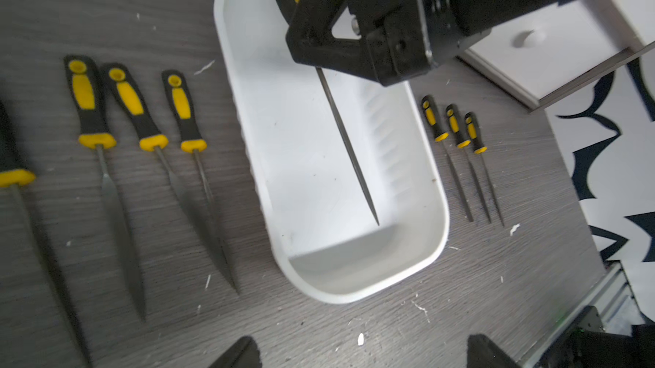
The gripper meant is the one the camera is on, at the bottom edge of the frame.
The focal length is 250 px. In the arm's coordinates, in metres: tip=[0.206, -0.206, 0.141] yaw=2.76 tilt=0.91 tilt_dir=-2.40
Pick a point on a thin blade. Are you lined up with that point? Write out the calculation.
Thin blade: at (348, 144)
Spot straight below the gripper: (282, 324)
Offset right in the image ≈ 0.054 m
Offset up in the image ≈ 0.169 m
Image right, in the arm's axes = (cos(yaw), sin(yaw)) = (cos(2.76), sin(2.76)) = (-0.928, 0.372)
Image up, in the arm's axes = (-sin(yaw), cos(yaw)) = (-0.372, -0.928)
Move = offset right × image right + offset up × image up = 0.054 × (-0.928, 0.372) + 0.169 × (-0.372, -0.928) = (-0.113, -0.137) m
Target = tip + move = (0.206, -0.206) + (-0.113, -0.137) = (0.093, -0.343) m
Distance to move = √((-0.113)² + (-0.137)²) = 0.178 m
Lined up (within 0.02 m)? 0.178 ≥ 0.02, so no
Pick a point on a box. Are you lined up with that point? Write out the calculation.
Box: at (438, 212)
Spot straight below the gripper: (282, 324)
Offset right in the image ≈ 0.122 m
Offset up in the image ≈ 0.091 m
Image right, in the arm's axes = (cos(yaw), sin(yaw)) = (cos(2.76), sin(2.76)) = (-0.928, 0.372)
Image up, in the arm's axes = (-sin(yaw), cos(yaw)) = (-0.372, -0.928)
Move = offset right × image right + offset up × image up = 0.122 × (-0.928, 0.372) + 0.091 × (-0.372, -0.928) = (-0.147, -0.039) m
Target = tip + move = (0.206, -0.206) + (-0.147, -0.039) = (0.059, -0.245) m
Distance to move = √((-0.147)² + (-0.039)²) = 0.152 m
Lined up (within 0.02 m)? 0.152 ≥ 0.02, so no
